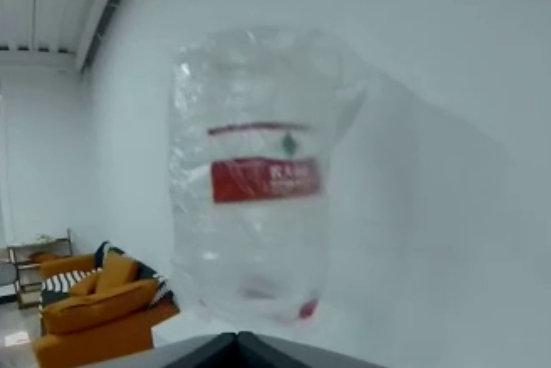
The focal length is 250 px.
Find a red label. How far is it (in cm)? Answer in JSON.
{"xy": [267, 182], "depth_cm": 31.7}
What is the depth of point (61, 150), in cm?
246.7
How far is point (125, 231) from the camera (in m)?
1.71
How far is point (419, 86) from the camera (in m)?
0.34
